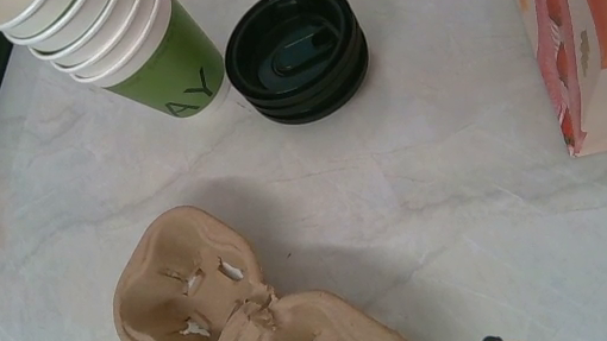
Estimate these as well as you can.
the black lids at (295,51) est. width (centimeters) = 8.6
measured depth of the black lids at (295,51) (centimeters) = 32.1
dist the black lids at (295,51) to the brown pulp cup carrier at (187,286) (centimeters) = 18.6
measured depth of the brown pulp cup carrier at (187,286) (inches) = 13.6
